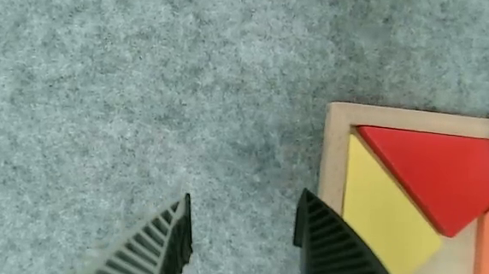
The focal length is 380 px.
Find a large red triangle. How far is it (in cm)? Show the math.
Pixel: (453, 175)
Endpoints: (426, 216), (435, 134)
Apparent size = sqrt((435 - 426)^2 + (216 - 134)^2) = 82 px
True size: about 3.9 cm
Distance from the camera = focal length * true size / apparent size = 380 * 3.9 / 82 = 18.1 cm
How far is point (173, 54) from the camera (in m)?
0.189
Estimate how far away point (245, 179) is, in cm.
19.0
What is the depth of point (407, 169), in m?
0.183
